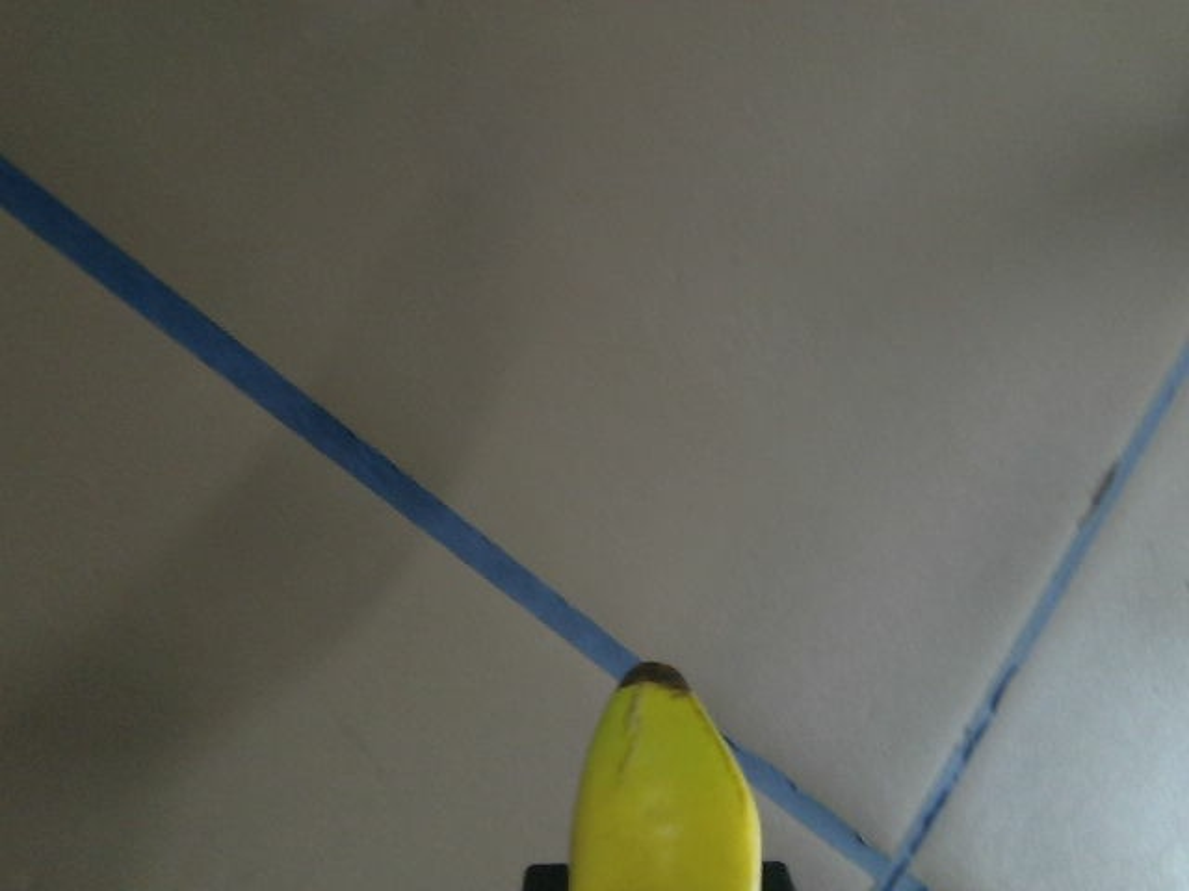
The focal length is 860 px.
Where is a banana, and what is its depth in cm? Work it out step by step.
Pixel: (666, 821)
Edge pixels: (582, 776), (742, 776)
Size in the image = 742 − 582 = 160 px
Physical size ≈ 2.7 cm
Distance = focal length × physical size / size in the image = 860 × 2.7 / 160 = 14.5 cm
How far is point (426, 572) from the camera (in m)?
0.256
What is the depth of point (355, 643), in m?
0.250
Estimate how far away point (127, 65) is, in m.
0.215
